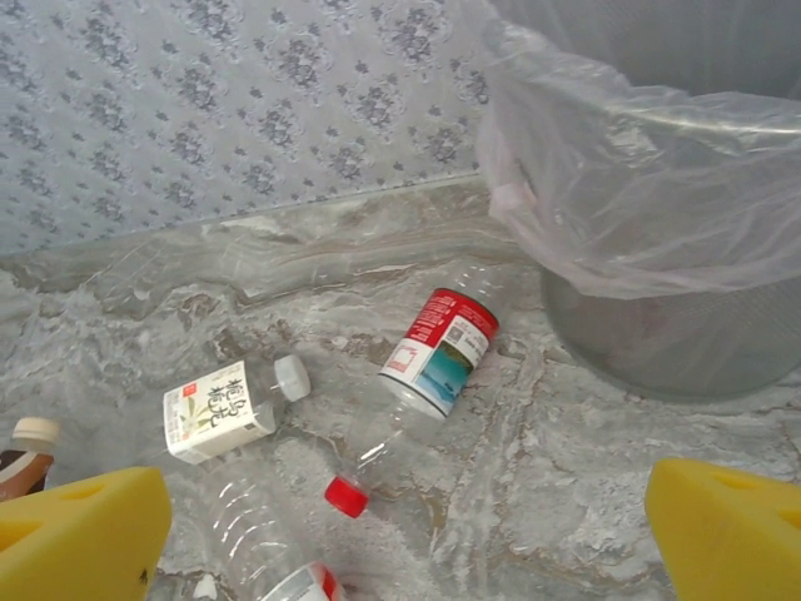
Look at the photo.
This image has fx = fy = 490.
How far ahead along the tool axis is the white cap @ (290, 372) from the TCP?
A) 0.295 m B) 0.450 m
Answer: A
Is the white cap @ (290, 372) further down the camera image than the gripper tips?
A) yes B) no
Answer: B
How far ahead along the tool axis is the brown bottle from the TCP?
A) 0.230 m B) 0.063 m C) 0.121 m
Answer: A
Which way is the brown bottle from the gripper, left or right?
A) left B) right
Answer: A
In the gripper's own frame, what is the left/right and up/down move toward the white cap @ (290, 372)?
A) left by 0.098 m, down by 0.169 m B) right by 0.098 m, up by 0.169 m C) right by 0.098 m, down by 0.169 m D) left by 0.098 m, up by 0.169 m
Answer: A
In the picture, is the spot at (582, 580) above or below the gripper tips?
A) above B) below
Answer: B
